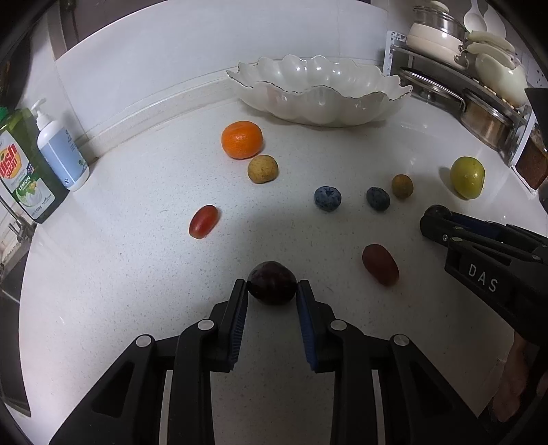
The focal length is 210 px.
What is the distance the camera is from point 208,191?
7.57 inches

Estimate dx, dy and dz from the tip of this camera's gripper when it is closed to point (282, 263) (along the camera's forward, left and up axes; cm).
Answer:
(1.4, -0.8, 1.4)

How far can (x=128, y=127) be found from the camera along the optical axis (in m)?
0.293

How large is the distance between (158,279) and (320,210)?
0.462ft

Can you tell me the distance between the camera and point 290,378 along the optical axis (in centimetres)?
10.1

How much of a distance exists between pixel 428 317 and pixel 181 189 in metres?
0.245

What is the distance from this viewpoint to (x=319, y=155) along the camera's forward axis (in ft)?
0.693

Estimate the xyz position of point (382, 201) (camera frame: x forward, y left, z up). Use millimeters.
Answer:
(156, -92, 26)

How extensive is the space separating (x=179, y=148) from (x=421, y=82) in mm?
528

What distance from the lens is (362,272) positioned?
0.442ft

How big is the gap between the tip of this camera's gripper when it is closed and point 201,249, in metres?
0.064

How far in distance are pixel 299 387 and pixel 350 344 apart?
6.2 centimetres

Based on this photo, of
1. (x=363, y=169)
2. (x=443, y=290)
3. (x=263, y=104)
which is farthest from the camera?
(x=263, y=104)

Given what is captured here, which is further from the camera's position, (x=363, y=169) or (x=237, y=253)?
(x=363, y=169)

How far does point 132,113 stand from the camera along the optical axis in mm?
285

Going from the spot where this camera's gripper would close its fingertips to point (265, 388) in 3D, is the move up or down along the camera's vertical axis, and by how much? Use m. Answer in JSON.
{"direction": "down", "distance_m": 0.056}

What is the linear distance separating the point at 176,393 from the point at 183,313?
94mm

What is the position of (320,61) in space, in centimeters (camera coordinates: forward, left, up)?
(31.7, -9.9, 35.0)

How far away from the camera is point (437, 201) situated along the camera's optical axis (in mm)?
165

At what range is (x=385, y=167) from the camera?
19.6 centimetres

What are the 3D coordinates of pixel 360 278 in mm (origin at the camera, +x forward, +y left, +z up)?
(132, -61, -31)

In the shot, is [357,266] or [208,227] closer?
[357,266]

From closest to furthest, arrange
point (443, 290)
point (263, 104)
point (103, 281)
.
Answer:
point (443, 290), point (103, 281), point (263, 104)

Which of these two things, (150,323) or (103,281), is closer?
(150,323)

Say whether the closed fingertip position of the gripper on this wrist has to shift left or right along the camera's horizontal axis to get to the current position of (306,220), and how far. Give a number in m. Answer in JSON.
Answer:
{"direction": "right", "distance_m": 0.027}

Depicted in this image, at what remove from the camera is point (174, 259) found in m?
0.152

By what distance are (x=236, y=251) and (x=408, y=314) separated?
13.2 centimetres
